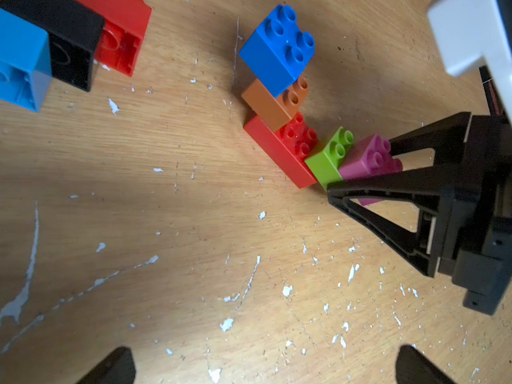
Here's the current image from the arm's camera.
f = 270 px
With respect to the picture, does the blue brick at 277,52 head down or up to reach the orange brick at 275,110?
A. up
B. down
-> B
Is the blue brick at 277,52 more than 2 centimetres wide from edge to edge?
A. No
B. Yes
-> B
